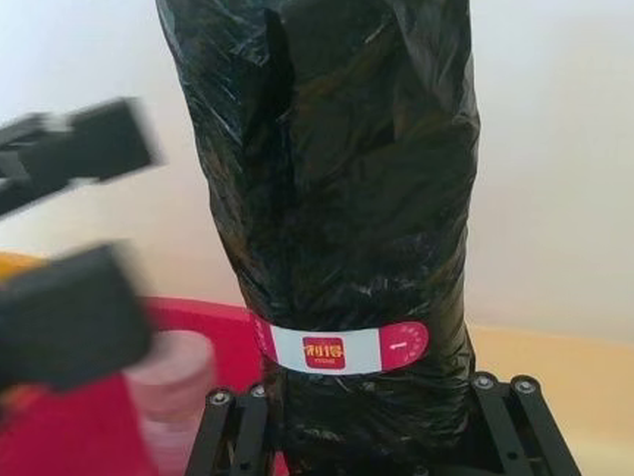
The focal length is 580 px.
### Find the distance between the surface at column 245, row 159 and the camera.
0.085 metres

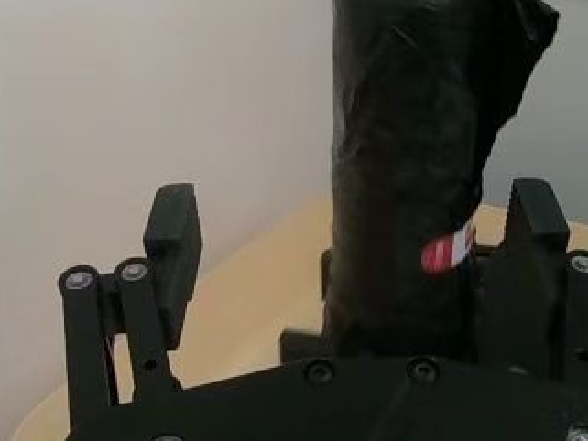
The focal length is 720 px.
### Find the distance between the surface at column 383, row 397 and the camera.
0.117 metres

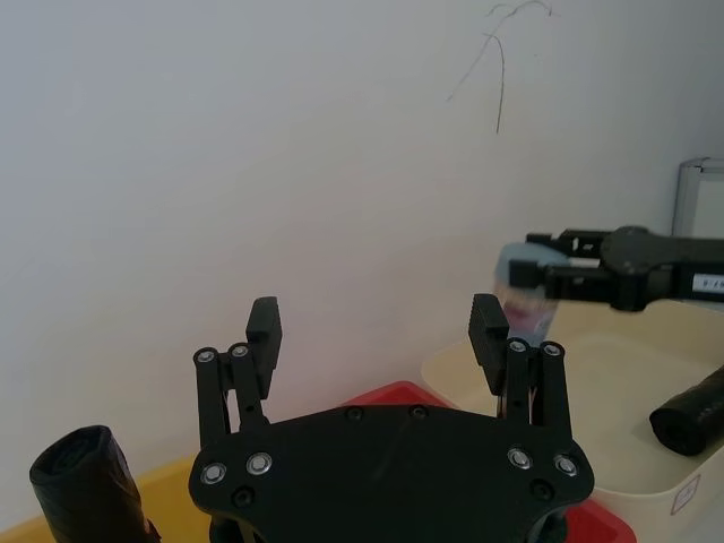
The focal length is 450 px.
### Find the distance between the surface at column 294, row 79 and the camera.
0.397 metres

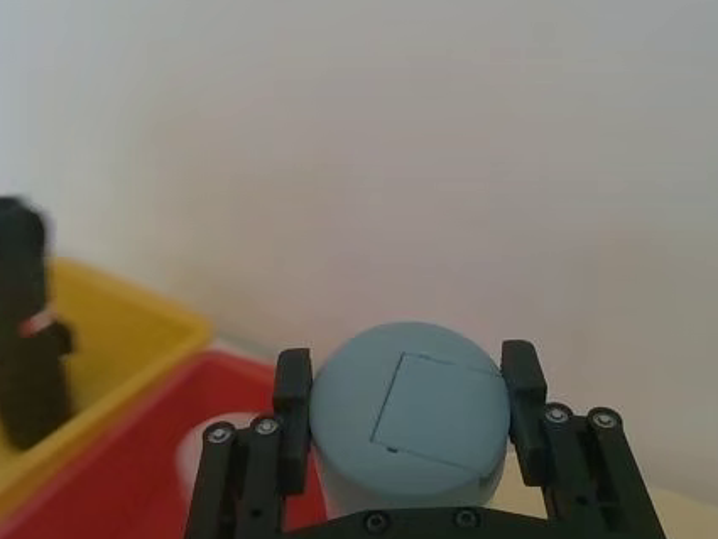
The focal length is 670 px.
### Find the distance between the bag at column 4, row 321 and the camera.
0.391 metres

